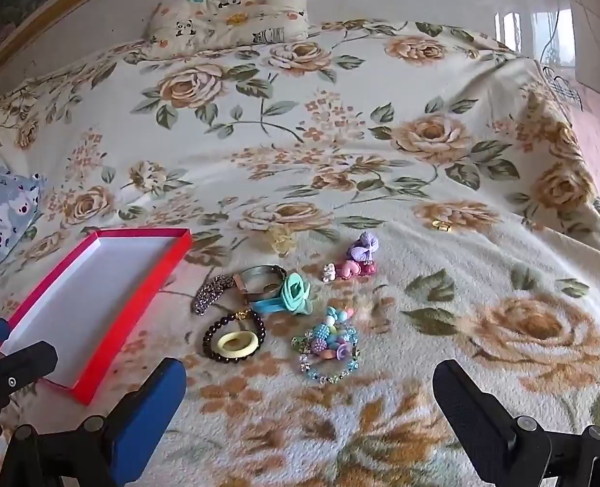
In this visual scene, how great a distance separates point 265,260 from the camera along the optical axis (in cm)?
36.9

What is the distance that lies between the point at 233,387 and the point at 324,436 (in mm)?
80

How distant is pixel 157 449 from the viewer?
154 mm

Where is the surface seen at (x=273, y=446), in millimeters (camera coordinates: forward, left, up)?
(156, 18, -128)

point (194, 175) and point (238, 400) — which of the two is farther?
point (194, 175)

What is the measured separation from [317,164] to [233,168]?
191mm

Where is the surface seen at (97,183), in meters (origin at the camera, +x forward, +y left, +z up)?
(0.619, 0.515, 0.168)

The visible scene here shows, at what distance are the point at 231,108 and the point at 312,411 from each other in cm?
64.5

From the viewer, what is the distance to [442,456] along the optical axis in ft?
0.440

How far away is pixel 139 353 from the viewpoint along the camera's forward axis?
245 millimetres

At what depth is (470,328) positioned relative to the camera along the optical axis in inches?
8.89

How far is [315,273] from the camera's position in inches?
13.15

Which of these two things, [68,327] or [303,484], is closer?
[303,484]

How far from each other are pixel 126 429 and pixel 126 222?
1.994 ft

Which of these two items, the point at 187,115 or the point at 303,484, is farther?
the point at 187,115

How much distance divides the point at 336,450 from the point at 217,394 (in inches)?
3.85

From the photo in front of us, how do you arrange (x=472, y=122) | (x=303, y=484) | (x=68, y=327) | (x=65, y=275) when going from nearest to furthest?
(x=303, y=484) < (x=68, y=327) < (x=65, y=275) < (x=472, y=122)

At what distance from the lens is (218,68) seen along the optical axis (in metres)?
0.606

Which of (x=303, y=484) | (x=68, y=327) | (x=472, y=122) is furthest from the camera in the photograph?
(x=472, y=122)

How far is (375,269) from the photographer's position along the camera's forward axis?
326mm

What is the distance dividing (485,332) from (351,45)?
68.2 centimetres

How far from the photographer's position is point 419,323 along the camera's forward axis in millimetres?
243

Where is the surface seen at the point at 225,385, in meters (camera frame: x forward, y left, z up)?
(0.204, 0.059, -0.108)
